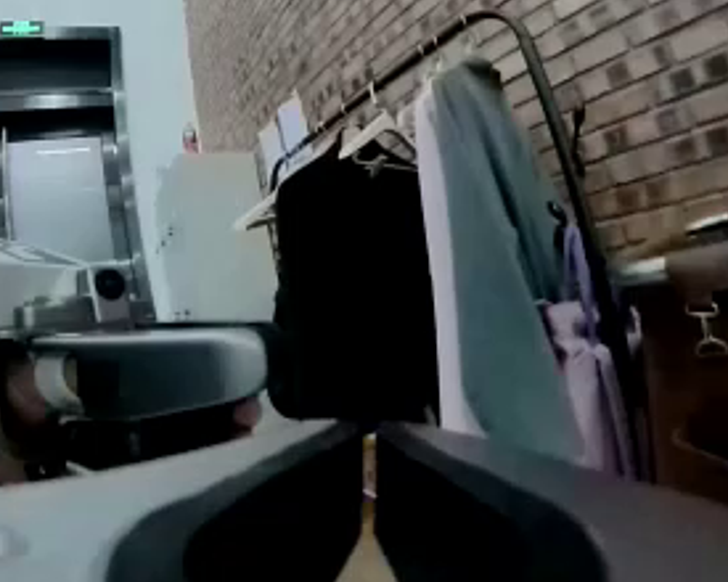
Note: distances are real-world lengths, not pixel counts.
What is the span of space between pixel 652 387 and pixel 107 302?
0.502 metres

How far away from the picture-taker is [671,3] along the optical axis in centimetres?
49.6

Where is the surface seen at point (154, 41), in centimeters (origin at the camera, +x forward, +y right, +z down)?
(241.4, -158.7, -181.7)

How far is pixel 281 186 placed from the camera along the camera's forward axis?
34.76 inches

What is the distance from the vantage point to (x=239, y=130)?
2.078 metres

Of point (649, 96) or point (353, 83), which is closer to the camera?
point (649, 96)

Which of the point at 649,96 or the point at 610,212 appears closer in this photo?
the point at 649,96

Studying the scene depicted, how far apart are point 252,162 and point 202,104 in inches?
41.31

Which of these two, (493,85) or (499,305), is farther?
(493,85)

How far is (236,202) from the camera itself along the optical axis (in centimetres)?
190.6

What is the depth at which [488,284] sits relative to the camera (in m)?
0.471

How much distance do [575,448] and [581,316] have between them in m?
0.202

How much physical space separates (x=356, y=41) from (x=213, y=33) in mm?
1606

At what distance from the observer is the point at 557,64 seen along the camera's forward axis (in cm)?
71.0

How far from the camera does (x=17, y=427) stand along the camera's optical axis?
158 millimetres

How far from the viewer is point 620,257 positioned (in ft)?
2.381

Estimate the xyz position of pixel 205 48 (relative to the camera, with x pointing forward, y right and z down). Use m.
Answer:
(2.307, -1.105, -1.625)

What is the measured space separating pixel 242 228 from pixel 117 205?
188.0 cm

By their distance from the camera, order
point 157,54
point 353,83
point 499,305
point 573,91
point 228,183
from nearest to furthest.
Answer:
point 499,305 < point 573,91 < point 353,83 < point 228,183 < point 157,54

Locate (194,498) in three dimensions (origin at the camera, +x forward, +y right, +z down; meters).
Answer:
(0.070, -0.032, 0.040)

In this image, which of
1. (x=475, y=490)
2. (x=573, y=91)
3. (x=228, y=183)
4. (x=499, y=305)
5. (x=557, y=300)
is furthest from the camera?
(x=228, y=183)

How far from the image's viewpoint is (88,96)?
7.271 ft

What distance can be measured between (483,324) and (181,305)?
1.943m
